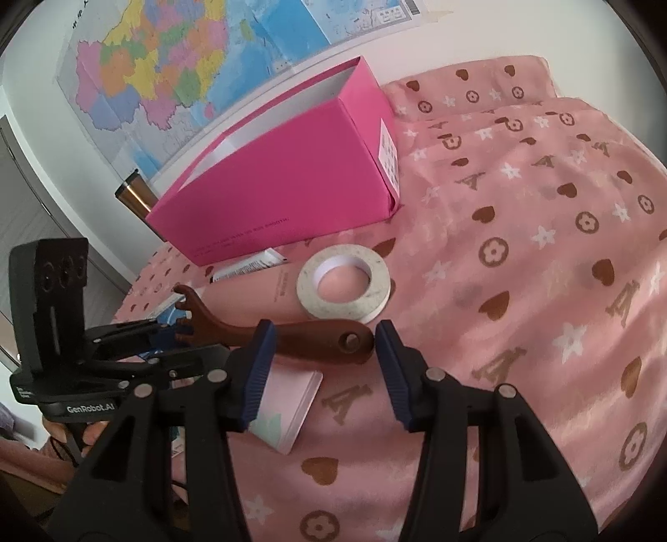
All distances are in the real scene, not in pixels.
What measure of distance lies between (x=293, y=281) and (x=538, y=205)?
0.609ft

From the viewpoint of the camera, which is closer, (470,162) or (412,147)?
(470,162)

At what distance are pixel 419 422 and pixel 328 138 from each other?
0.529 ft

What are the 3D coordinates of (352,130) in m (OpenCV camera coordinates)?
(0.018, -0.083, 0.147)

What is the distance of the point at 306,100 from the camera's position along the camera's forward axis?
34.4 cm

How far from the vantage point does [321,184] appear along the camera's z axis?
188mm

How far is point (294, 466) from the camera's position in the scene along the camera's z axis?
10.2 centimetres

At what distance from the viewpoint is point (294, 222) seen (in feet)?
0.744

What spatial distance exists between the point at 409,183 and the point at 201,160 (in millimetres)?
334

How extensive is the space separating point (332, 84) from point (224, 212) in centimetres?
25.4

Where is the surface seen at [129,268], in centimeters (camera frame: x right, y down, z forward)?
(-117.6, 4.1, 122.8)

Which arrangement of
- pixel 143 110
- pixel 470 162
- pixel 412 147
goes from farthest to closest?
pixel 143 110 > pixel 412 147 > pixel 470 162

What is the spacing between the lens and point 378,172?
0.172 meters

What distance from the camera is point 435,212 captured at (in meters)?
0.176

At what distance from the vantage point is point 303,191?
0.642 feet

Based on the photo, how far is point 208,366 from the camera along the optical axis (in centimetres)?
13.4

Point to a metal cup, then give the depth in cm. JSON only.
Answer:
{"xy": [133, 196], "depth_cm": 47.1}

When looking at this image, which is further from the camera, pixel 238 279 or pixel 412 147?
pixel 412 147
